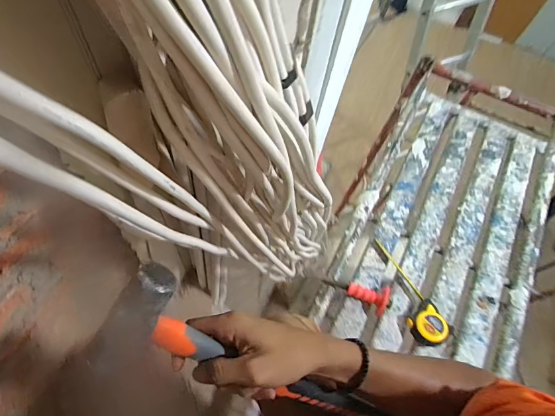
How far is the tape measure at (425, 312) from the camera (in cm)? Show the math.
Edge pixels: (372, 241), (444, 342)
Real size ≈ 31.6 cm
Size in pixels = √((444 - 372)² + (342 - 241)²) = 124 px
Focal length ≈ 370 px
Distance from the camera = focal length · real size / size in pixels = 370 · 31.6 / 124 = 94.3 cm
